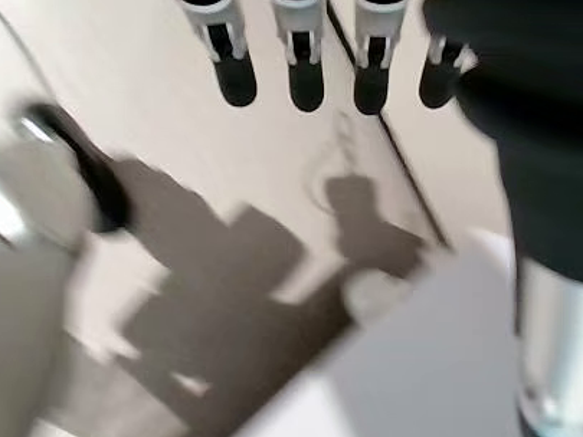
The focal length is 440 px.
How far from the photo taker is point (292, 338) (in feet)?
2.326

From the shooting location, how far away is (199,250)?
671 millimetres

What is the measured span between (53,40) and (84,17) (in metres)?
0.047

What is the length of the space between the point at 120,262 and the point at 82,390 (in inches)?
7.33

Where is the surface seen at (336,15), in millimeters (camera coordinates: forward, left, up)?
(700, -71, 306)

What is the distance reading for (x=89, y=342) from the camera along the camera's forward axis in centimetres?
64.0

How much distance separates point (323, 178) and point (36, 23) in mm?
408

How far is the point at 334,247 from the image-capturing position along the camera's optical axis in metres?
0.719

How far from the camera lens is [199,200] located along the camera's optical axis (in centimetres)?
67.1

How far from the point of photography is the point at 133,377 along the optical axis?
0.655 meters

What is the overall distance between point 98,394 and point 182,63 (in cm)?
47.9

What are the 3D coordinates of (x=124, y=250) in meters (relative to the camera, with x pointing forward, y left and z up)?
(0.648, 0.230, -0.047)

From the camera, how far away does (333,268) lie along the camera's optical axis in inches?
28.33

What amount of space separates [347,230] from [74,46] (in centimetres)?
44.2

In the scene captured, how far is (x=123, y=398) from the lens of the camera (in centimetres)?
65.3

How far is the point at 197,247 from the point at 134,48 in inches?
10.88

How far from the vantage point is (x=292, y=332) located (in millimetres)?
709

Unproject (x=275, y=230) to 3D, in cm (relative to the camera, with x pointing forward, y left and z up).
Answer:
(69.7, 2.3, -1.9)
